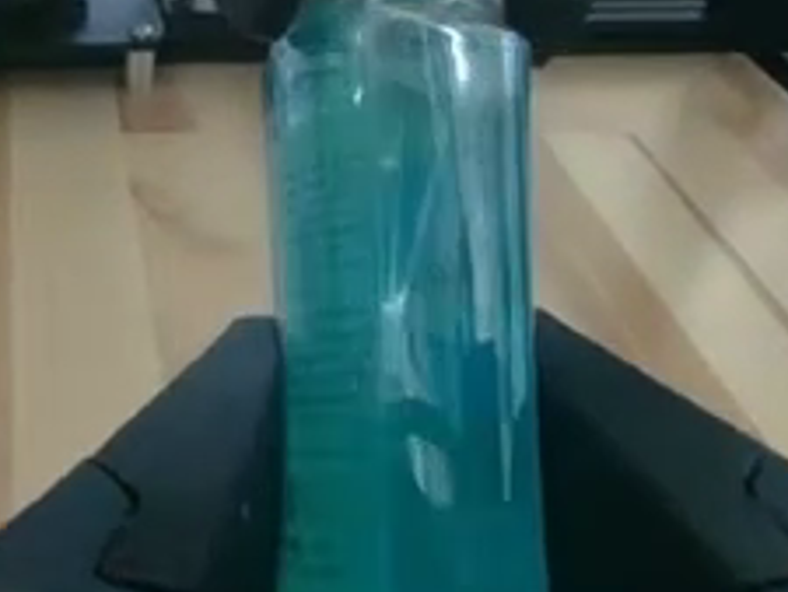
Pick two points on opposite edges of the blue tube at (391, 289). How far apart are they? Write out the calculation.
Real span ~ 2.2 cm
Endpoints: (276, 295), (535, 282)
Span in pixels = sqrt((535 - 276)**2 + (295 - 282)**2) = 259 px
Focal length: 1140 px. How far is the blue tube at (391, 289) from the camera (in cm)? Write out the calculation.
Distance from the camera = focal length * real span / span in pixels = 1140 * 2.2 / 259 = 9.7 cm
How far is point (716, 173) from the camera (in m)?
0.476
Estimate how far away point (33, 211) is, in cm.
40.9
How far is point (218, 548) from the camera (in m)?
0.064
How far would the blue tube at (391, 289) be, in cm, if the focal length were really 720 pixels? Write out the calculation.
Distance from the camera = focal length * real span / span in pixels = 720 * 2.2 / 259 = 6.1 cm
